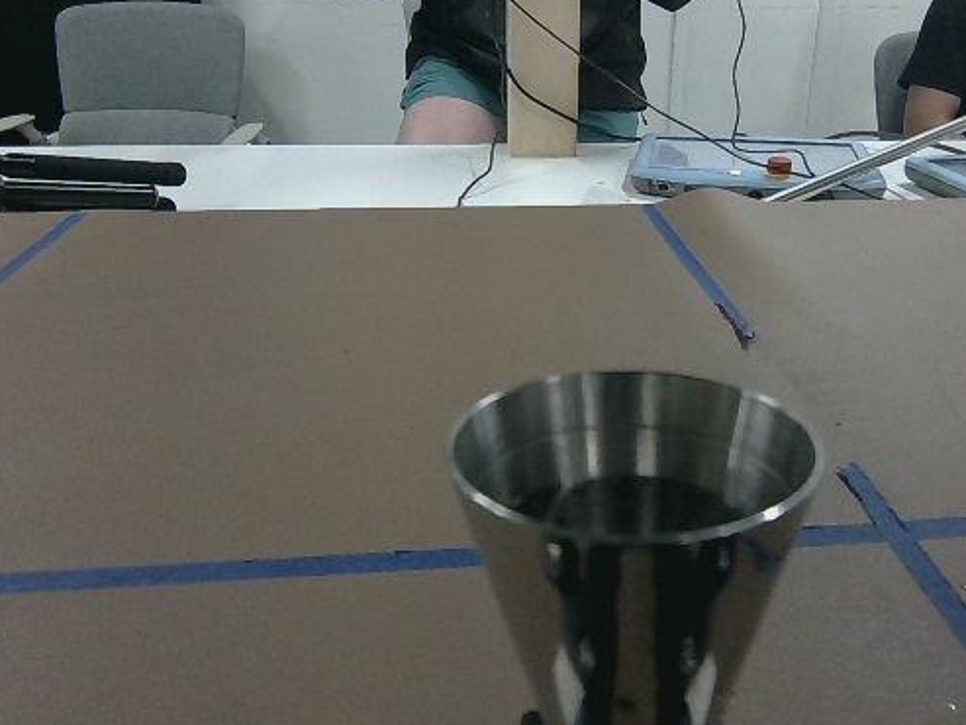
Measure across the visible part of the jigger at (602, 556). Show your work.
Actual size ≈ 5.3 cm
Edge pixels: (483, 556), (782, 556)
Size in pixels = 782 - 483 = 299 px
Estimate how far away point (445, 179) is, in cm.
115.3
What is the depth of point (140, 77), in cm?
213.3
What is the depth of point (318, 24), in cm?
237.6
